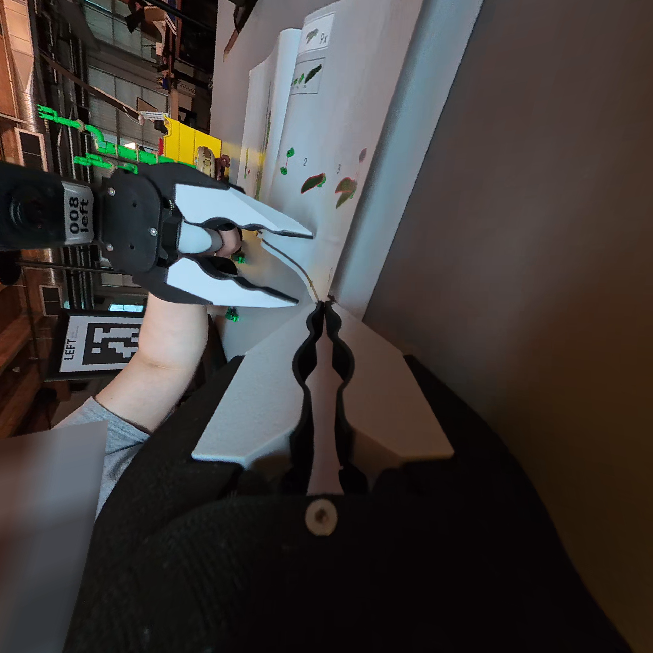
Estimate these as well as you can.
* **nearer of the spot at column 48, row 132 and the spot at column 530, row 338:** spot at column 530, row 338
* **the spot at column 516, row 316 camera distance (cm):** 8.8
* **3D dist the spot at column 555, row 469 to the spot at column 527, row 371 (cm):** 2.8
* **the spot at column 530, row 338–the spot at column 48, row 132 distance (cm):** 745.7
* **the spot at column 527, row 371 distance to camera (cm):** 8.5
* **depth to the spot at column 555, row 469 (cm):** 7.8
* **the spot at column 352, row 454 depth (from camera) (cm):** 7.2
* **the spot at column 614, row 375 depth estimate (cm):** 6.9
